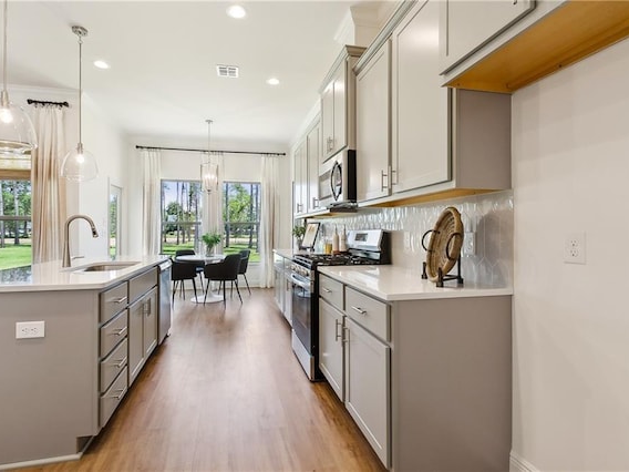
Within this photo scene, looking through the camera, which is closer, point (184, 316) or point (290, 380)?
point (290, 380)

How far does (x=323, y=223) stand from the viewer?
5.01m

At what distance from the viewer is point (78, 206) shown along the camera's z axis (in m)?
4.60

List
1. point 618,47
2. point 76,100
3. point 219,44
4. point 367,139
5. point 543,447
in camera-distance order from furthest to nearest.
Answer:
1. point 76,100
2. point 219,44
3. point 367,139
4. point 543,447
5. point 618,47

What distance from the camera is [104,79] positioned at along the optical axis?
4195mm

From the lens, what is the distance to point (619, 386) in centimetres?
126

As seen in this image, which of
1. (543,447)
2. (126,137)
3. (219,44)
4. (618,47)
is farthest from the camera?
(126,137)

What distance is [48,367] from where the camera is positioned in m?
1.80

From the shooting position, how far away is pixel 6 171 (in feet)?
14.5

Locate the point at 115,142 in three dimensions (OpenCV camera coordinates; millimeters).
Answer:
(-3452, -1624, 5954)

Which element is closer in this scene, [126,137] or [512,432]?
[512,432]

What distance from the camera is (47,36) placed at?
3.28 metres

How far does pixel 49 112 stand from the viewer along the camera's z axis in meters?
4.50

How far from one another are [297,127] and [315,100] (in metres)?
1.26

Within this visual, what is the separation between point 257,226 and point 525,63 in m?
6.31

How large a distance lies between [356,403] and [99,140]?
5349 millimetres

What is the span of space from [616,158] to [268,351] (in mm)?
3009

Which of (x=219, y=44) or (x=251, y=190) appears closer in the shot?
(x=219, y=44)

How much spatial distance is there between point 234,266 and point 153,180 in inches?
104

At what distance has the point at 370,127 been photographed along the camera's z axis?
2521mm

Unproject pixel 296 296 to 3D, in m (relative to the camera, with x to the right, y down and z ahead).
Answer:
(-0.18, 0.57, 3.32)

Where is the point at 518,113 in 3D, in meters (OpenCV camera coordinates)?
(0.97, -0.58, 1.68)

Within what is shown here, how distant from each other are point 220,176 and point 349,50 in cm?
475
